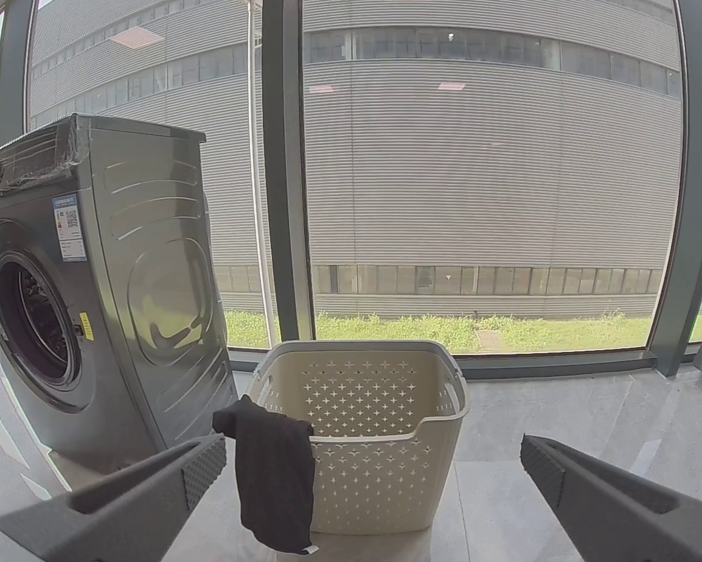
Length of the straight line joining the basket at column 371, row 421 and the black garment at column 272, row 469? Reply in plain English.
Roughly 35.3 cm in a straight line.
i need the depth for the basket at column 371, row 421
Reply in plain English.
Around 73.6 cm.
At what distance from the camera does the black garment at column 272, row 469 appear? Reply in plain English.
I'd say 43.3 cm.
Estimate the distance between the camera and the spot at column 435, row 310. Reply in plain English.
It's 105.1 cm away.
Is the spot at column 317, row 461 further back in the scene than the spot at column 489, row 265? Write 1 for yes and 0 for no.
0
